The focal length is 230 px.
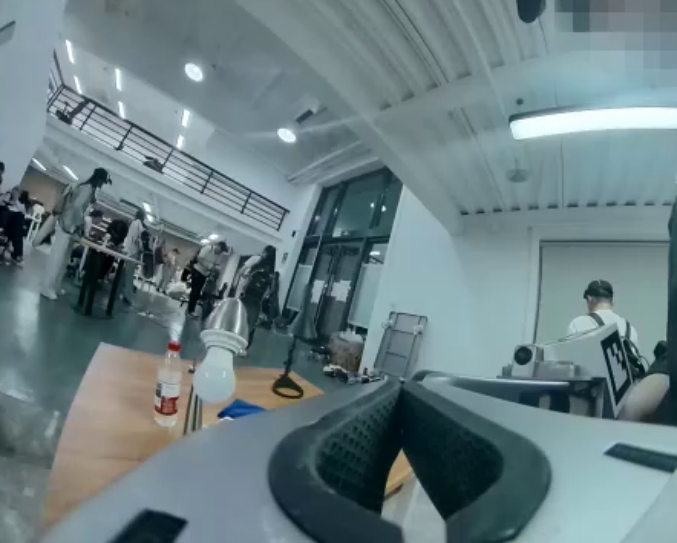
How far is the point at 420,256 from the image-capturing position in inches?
133.87

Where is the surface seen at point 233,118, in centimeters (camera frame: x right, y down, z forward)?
(-287.7, -384.0, 535.3)

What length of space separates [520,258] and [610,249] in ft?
3.798

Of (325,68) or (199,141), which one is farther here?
(199,141)

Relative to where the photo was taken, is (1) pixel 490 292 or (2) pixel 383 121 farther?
(1) pixel 490 292

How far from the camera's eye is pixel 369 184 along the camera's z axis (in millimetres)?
5615

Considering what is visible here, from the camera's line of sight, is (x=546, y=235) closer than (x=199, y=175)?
Yes

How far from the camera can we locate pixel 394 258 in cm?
376.9

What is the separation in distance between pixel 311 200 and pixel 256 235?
1936 mm

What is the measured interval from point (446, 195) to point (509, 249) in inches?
42.79

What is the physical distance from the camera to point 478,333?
2.424 m

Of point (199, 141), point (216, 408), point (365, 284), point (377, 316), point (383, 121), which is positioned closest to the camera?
point (216, 408)

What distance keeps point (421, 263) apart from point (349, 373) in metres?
1.965

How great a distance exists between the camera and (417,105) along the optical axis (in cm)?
151.0

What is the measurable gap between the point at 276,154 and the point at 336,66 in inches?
226.81

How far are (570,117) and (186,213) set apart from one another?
25.620 ft

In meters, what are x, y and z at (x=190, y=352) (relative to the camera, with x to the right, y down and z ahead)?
(-1.759, 0.916, 2.553)

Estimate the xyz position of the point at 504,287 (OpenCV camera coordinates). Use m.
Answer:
(2.002, 0.208, 2.337)

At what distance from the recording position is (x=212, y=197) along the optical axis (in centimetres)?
598.0

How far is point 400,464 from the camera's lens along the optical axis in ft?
1.895

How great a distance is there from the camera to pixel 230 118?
5379 mm

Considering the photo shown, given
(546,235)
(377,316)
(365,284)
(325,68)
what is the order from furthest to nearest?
(365,284)
(377,316)
(546,235)
(325,68)

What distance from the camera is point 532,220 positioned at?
7.213 feet
